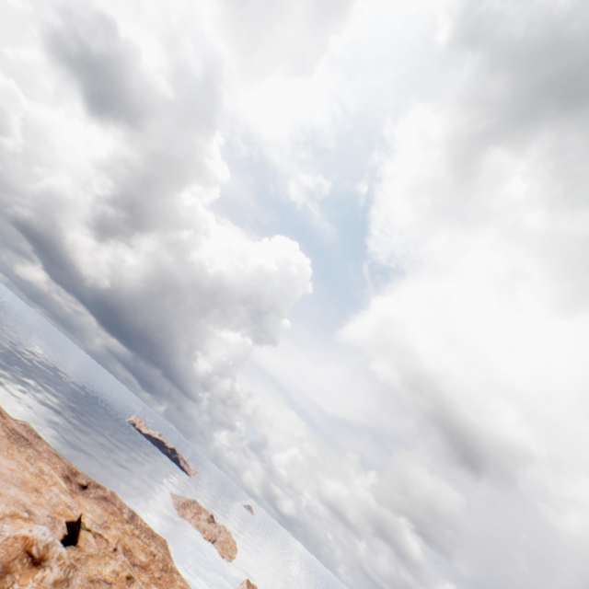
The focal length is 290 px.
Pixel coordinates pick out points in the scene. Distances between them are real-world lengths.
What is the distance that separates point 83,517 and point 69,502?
22.9ft

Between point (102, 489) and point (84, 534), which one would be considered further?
point (102, 489)

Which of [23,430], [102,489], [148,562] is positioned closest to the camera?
[23,430]

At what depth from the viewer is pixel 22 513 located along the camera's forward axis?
71.2 feet

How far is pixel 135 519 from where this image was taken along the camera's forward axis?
42250 mm

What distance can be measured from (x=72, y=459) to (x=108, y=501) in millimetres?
36933

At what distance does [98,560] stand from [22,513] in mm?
6591

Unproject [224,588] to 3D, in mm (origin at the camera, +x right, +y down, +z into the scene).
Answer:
(-16555, 69142, 69250)

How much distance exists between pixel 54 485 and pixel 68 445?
54.4m

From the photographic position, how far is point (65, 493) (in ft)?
96.9

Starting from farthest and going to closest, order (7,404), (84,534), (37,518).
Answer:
1. (7,404)
2. (84,534)
3. (37,518)

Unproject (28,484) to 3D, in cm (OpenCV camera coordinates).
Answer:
(-2266, 1616, 2505)

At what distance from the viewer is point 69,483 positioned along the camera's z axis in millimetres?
34844

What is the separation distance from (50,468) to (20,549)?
15823mm

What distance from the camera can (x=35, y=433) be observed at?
3506cm

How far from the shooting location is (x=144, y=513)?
71000 mm

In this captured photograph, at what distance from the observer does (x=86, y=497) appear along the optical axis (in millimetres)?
36625

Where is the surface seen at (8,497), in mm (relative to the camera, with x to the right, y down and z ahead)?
(-21180, 15041, 21828)

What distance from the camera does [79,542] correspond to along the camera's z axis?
2781cm

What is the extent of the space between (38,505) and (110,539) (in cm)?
1544

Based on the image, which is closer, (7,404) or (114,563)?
(114,563)

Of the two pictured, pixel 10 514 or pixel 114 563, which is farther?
pixel 114 563

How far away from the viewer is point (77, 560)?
2177 cm
